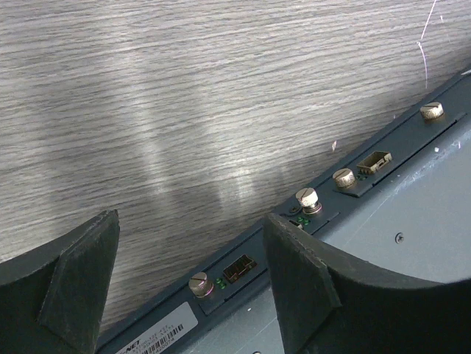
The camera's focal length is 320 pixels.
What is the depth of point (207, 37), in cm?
15.9
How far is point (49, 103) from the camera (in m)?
0.14
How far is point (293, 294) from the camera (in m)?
0.10
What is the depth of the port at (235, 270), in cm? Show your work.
Actual size ≈ 1.5 cm
Edges: (226, 278), (251, 259)
Size in pixels = √((251 − 226)² + (278 − 259)²) = 31 px
Distance from the camera = focal length × actual size / size in pixels = 320 × 1.5 / 31 = 15.5 cm
